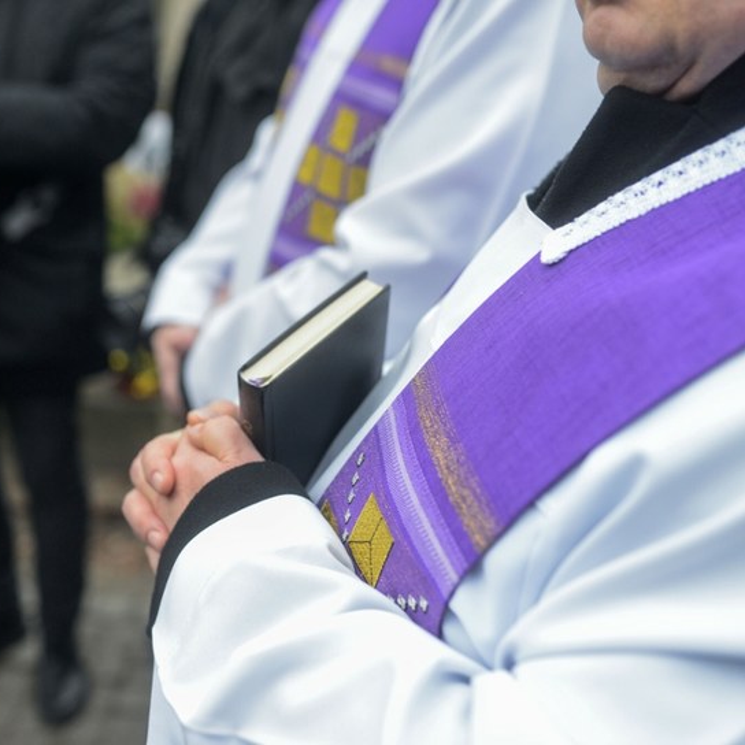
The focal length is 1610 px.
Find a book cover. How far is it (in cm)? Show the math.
Pixel: (315, 375)
Edges: (263, 455), (375, 282)
Span in pixels = sqrt((375 - 263)^2 + (455 - 282)^2) = 206 px
Real span: about 18.0 cm
Depth = focal length * real span / span in pixels = 1610 * 18.0 / 206 = 140.7 cm
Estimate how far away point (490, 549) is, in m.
1.182
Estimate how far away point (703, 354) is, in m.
1.117
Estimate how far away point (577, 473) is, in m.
1.146
